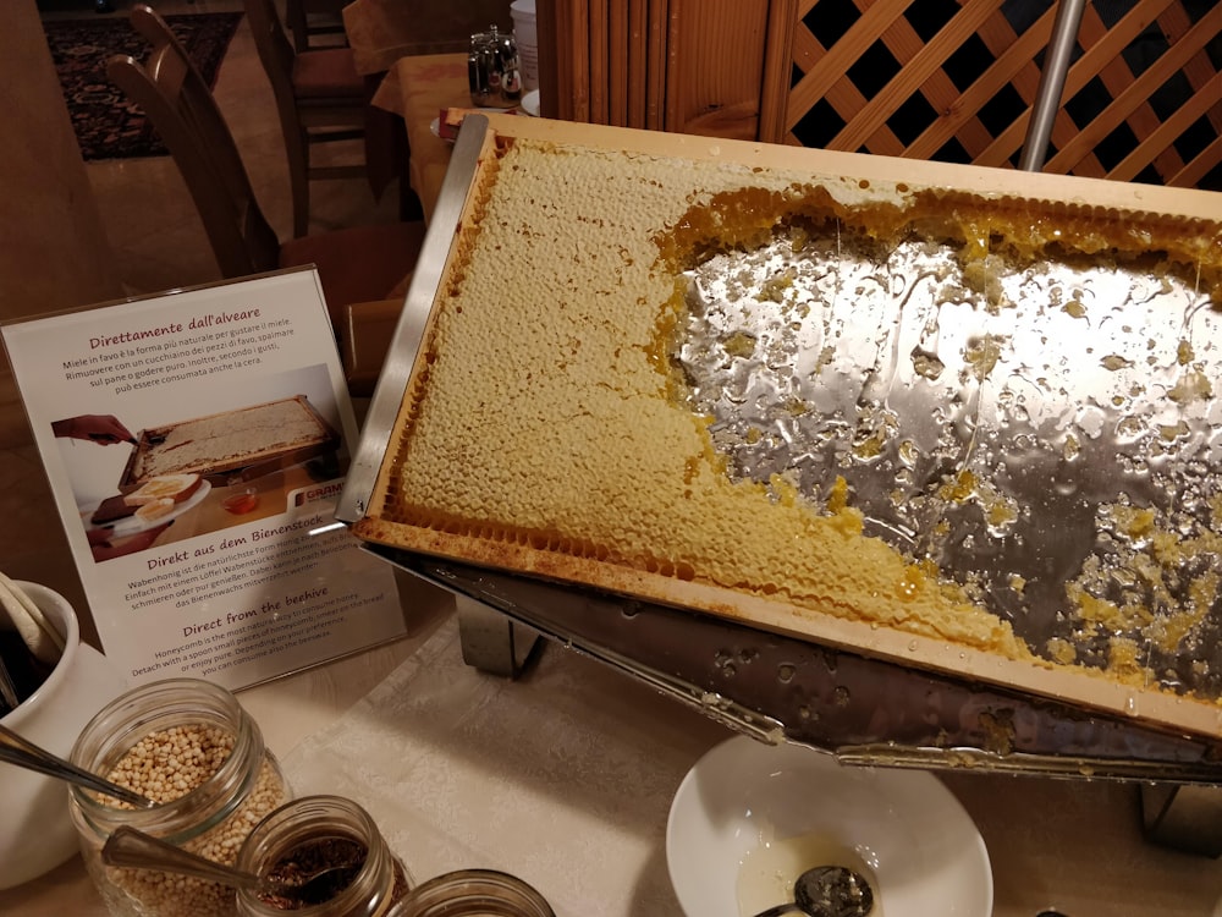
Could you estimate how far the metal stand leg at (493, 638) is from the camera (meters)? Leave out the unit.

0.593

Tell which is farther away: the salt shaker at (494, 70) or the metal spoon at (216, 872).

salt shaker

